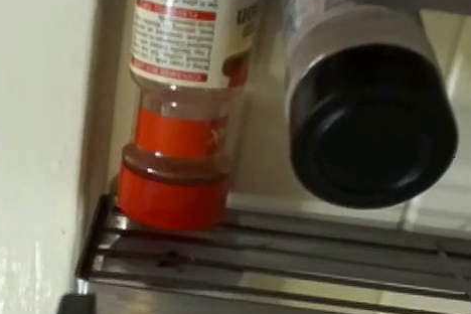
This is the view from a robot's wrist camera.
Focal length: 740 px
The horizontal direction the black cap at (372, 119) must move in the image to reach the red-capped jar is left.
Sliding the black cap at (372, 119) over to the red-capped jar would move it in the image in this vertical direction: up.
